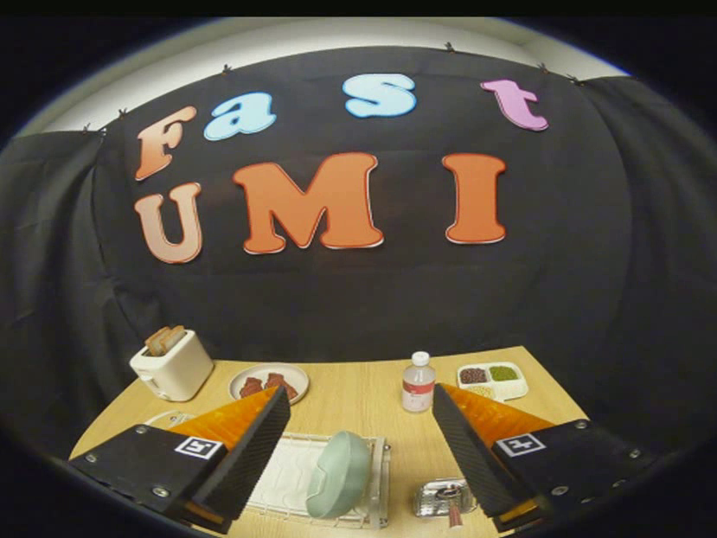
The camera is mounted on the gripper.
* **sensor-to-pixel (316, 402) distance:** 57.6 centimeters.
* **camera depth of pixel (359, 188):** 65.9 centimeters.
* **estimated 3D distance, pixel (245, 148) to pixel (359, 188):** 33.6 centimeters.
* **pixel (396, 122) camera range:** 61.4 centimeters.
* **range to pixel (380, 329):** 76.4 centimeters.
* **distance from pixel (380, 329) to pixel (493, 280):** 34.7 centimeters.
